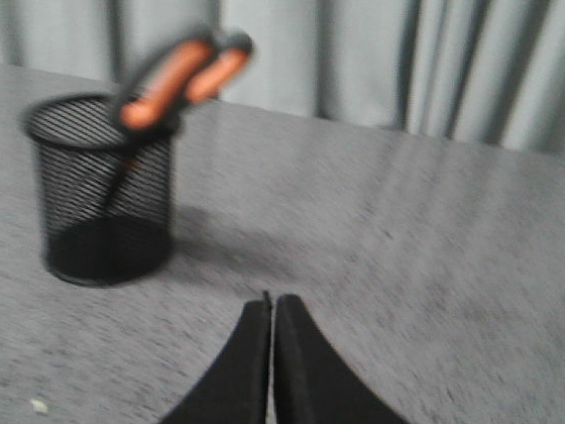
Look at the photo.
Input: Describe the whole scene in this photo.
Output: A black mesh cup stands on a speckled grey surface, with an item that has black and orange handles sticking out of its top. Pale, curtain-like folds run across the background. Dark gripper fingers reach in from the bottom edge.
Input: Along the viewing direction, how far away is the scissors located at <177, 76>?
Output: It's roughly 23.3 centimeters from the lens.
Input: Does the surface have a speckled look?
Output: Yes, it is speckled.
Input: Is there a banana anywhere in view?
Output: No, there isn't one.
